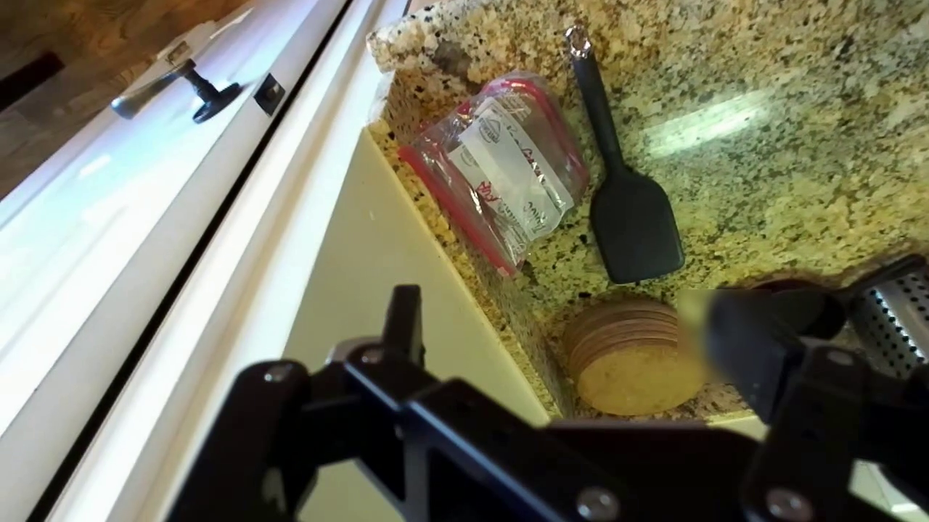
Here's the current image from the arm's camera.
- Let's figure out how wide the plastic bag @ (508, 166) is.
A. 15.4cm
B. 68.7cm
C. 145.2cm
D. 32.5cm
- A
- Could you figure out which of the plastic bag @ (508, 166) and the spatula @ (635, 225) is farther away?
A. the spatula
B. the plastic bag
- A
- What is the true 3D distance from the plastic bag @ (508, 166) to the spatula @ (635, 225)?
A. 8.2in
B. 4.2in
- A
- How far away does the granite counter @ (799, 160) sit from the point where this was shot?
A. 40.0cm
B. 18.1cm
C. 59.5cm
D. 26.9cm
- C
